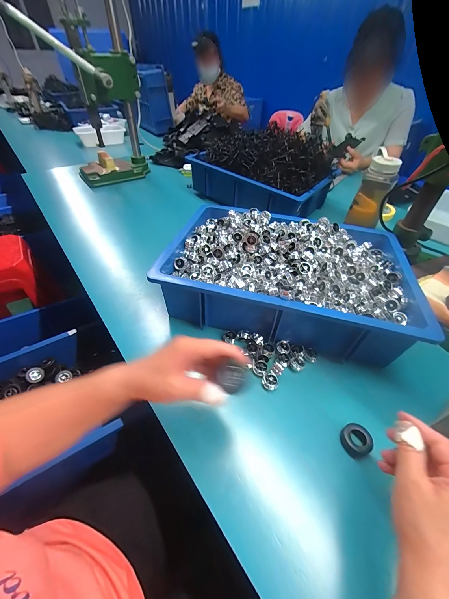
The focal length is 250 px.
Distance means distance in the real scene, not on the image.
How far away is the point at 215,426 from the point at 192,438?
0.203ft

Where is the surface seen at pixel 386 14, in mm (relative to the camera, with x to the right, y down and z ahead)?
(740, -1296, 1129)

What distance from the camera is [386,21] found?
3.687 feet

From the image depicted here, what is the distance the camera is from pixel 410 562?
0.661 feet

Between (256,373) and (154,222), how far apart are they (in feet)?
3.42

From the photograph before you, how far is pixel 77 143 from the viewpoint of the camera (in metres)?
2.04

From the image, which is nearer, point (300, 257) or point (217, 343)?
point (217, 343)

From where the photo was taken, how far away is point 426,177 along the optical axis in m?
0.49

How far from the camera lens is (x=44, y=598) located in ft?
0.67

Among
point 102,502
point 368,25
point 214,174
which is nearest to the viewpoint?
point 102,502

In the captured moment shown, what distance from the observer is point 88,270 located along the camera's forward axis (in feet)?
5.18

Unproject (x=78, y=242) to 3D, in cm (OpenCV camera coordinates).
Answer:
(-89.2, -34.5, 151.0)

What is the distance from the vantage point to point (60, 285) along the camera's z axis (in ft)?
4.89

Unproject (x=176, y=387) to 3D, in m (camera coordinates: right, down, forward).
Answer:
(-0.054, 0.099, 0.277)

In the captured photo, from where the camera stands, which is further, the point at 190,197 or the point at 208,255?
the point at 190,197

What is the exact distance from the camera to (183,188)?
3.476 feet

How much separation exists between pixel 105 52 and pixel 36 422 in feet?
5.65

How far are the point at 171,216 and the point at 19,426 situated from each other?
1.07m

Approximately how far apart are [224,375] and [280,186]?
0.68 meters

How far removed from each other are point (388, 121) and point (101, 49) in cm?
148.3

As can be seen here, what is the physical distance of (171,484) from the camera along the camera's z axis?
1.584 feet

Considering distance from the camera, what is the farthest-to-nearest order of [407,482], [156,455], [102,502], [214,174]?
[214,174] → [156,455] → [102,502] → [407,482]
